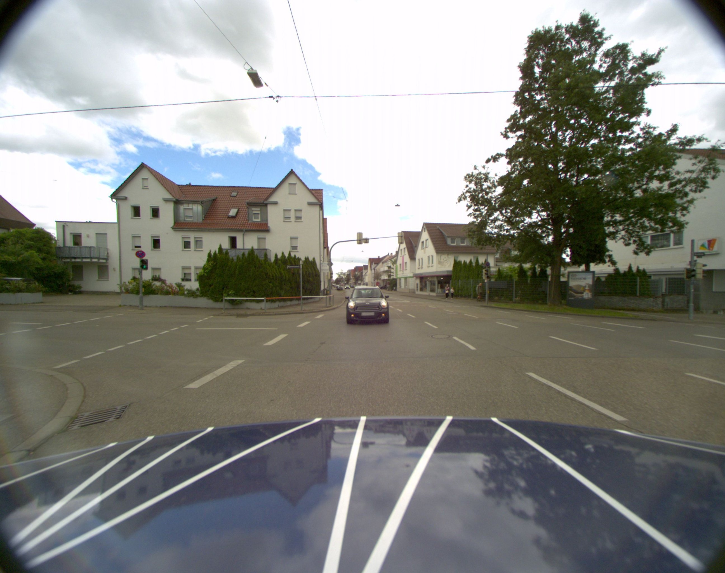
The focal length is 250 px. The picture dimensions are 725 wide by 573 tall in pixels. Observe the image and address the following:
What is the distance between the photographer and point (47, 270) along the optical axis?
20.5 metres

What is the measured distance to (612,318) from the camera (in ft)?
45.4

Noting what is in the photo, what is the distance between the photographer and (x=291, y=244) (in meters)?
25.3

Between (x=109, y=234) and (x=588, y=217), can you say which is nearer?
(x=588, y=217)

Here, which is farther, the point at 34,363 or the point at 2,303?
the point at 2,303

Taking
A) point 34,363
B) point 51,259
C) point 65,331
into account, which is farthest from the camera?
point 51,259

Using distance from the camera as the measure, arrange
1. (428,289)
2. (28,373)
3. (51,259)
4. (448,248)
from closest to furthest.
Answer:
(28,373) < (51,259) < (448,248) < (428,289)

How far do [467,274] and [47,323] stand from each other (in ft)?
98.1

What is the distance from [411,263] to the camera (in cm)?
4884

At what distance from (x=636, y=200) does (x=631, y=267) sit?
706 centimetres

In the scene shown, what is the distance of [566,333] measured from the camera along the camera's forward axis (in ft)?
29.7

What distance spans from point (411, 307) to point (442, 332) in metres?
10.6

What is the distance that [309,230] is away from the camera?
2542 centimetres

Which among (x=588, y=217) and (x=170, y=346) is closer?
(x=170, y=346)

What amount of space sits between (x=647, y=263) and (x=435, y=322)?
77.1 feet

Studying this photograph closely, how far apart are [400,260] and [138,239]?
142 ft

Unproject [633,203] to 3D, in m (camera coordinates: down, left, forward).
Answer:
(-5.07, -15.96, 15.06)

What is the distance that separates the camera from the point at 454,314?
14554mm

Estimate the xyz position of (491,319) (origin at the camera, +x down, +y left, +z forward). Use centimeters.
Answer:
(150, -635, 1270)

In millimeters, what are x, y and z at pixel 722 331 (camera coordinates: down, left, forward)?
(1737, -14701, 10450)

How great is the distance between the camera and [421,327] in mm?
9936

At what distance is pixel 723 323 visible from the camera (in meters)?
13.4

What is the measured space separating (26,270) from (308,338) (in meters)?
25.9
